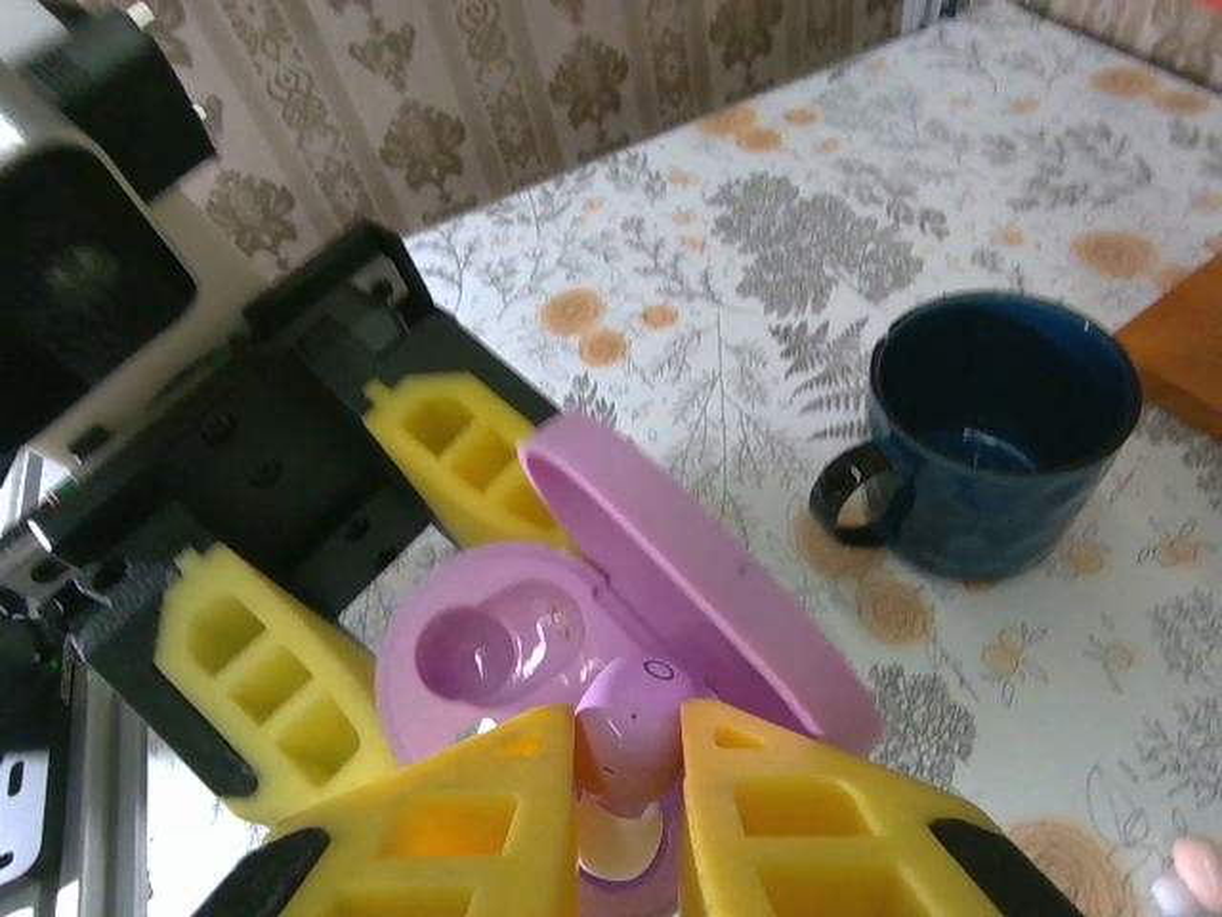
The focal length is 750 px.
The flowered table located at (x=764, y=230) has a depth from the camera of 18.6 inches.
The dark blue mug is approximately 3.2 inches in width.
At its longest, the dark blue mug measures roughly 4.5 inches.
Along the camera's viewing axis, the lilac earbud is 3.4 inches out.
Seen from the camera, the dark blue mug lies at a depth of 13.0 inches.
